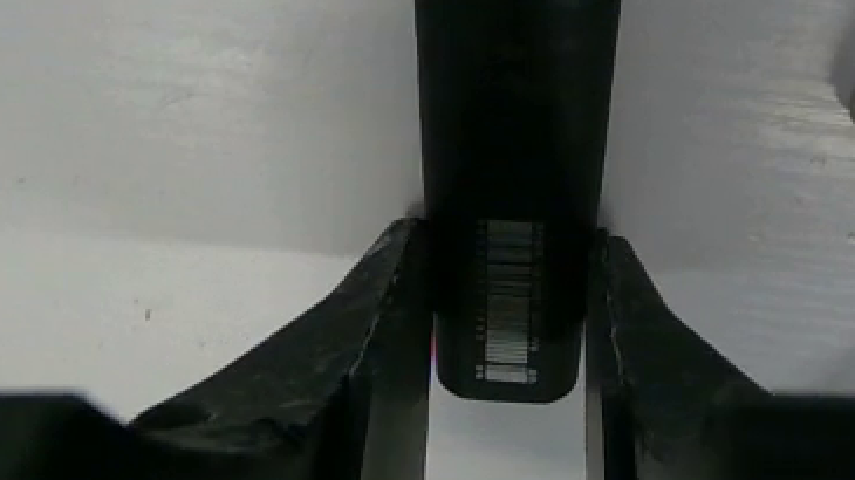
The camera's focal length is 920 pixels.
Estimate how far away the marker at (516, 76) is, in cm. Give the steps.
Real size ≈ 2.6 cm
Opposite edges: (420, 76), (612, 76)
Size in the image = 612 - 420 = 192 px
Depth = focal length · real size / size in the image = 920 · 2.6 / 192 = 12.5 cm
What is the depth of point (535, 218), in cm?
13.2
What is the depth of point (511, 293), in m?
0.138
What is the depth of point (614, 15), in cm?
12.2
